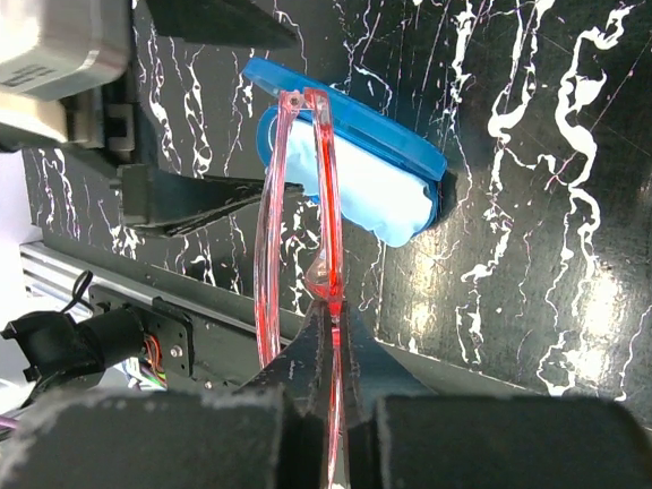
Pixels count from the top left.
Camera distance of pixel [361, 165]? Round it.
0.32 m
Length of the straight line joining pixel [361, 165] and pixel [571, 311]? Round it.
0.17 m
Let me know the depth of pixel [396, 16]. Round it.
0.30 m
I need to know which of pixel [558, 169] and pixel [516, 452] is farther from the camera.
pixel [558, 169]
Work out how far pixel [538, 23] is from the camera's viewpoint. Round it.
0.26 m
How far is pixel [601, 42] from me, looking through this camera? Round it.
0.24 m
From the camera, how far is pixel [571, 311]? Round it.
0.28 m
